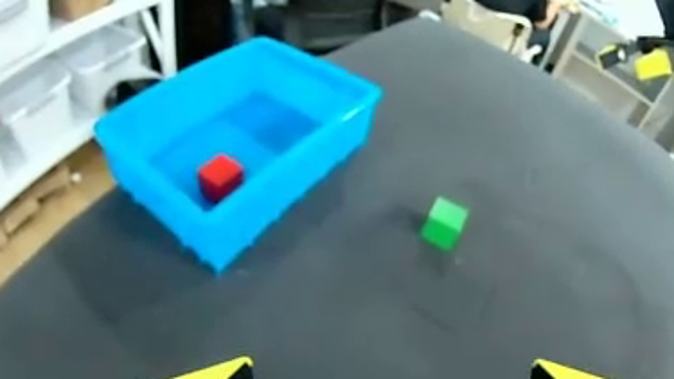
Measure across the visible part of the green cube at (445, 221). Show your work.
Actual size ~ 4.6 cm
Edges: (433, 247), (455, 202)
Size in pixels = sqrt((455 - 433)**2 + (247 - 202)**2) = 50 px
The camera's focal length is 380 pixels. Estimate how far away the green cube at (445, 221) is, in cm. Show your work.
Depth = focal length * actual size / size in pixels = 380 * 4.6 / 50 = 35.0 cm
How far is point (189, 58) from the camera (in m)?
1.458
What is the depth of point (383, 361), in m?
0.263
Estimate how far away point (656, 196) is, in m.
0.546
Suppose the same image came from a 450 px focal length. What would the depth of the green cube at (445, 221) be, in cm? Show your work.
Depth = focal length * actual size / size in pixels = 450 * 4.6 / 50 = 41.4 cm
